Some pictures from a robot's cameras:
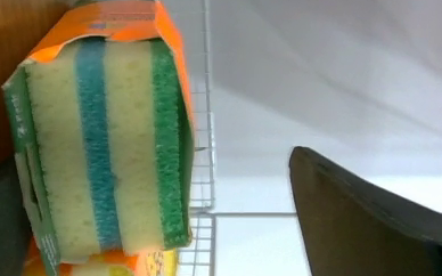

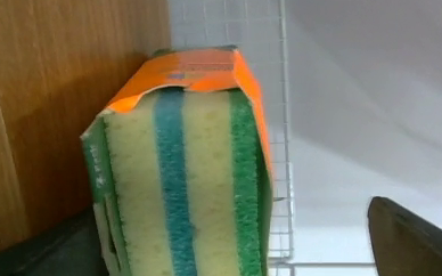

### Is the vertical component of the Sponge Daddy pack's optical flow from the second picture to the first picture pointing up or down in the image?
up

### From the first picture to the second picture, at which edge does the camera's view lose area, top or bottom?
bottom

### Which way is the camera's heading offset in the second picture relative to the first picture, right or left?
left

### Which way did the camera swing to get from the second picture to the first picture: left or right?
right

